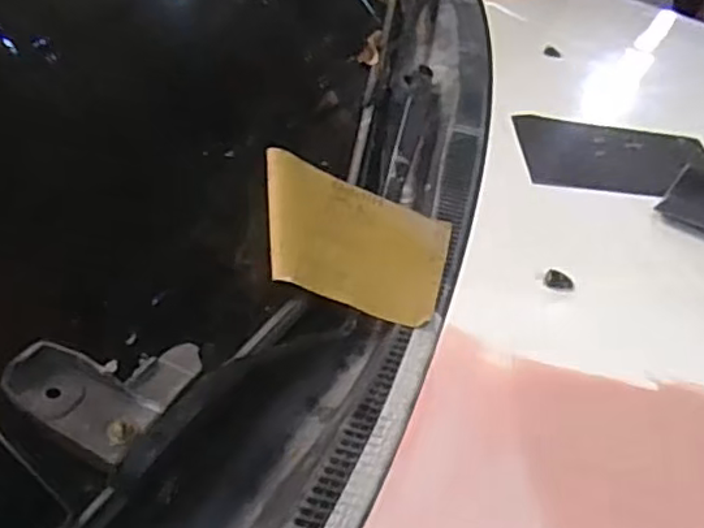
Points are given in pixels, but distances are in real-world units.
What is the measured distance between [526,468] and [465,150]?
41.8cm

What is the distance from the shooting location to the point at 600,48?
125.5 cm

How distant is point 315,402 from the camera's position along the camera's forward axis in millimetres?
584

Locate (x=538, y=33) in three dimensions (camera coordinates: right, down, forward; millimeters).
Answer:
(293, -364, 1200)

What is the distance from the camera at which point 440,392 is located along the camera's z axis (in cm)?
55.4

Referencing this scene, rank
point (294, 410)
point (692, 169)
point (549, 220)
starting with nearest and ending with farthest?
point (294, 410), point (549, 220), point (692, 169)

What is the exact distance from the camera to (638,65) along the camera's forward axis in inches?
49.35

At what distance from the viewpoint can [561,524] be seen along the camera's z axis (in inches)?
18.98

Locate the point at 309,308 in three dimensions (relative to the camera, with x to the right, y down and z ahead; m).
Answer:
(-0.035, 0.036, 0.630)

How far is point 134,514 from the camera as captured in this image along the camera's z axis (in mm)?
468

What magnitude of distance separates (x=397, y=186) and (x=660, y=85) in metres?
0.684

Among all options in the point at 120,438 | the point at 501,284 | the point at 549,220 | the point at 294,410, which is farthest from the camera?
the point at 549,220

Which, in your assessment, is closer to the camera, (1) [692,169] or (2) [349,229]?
(2) [349,229]

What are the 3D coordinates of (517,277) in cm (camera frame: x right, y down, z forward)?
(14.2, 1.2, 65.7)

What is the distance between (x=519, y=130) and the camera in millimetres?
865

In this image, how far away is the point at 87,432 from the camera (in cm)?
47.3

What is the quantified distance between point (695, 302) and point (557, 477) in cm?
24.6

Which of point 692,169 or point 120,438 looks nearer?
point 120,438

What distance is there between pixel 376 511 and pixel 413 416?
7.9 centimetres

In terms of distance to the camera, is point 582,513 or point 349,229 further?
point 349,229

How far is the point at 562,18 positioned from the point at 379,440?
0.965m

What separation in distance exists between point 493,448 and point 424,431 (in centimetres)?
4.8

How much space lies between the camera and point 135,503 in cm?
47.0
